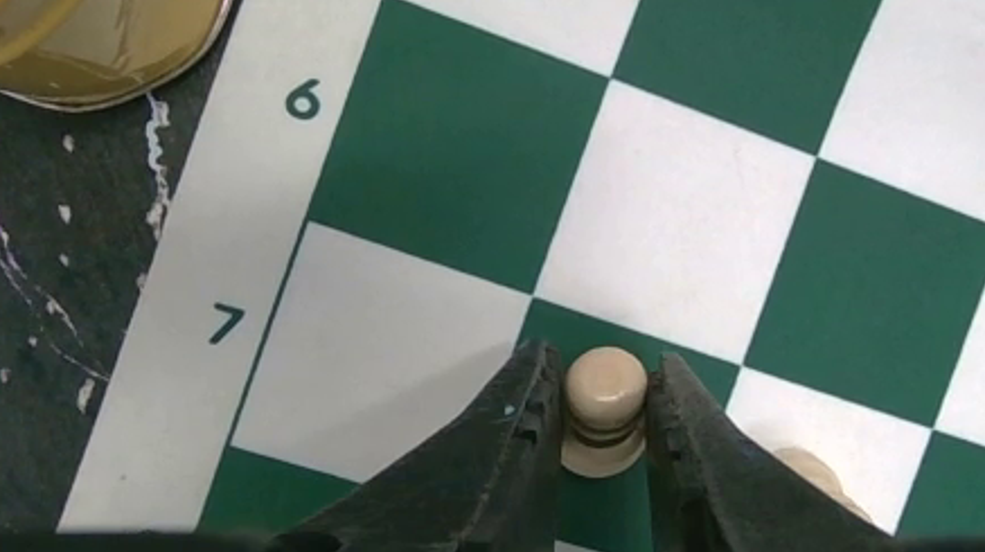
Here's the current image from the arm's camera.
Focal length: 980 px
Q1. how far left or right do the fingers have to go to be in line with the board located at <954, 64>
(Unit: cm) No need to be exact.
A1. It's 6 cm right.

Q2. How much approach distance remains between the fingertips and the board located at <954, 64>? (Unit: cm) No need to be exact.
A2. About 5 cm.

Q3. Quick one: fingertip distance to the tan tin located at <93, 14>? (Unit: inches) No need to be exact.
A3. My estimate: 3 in.

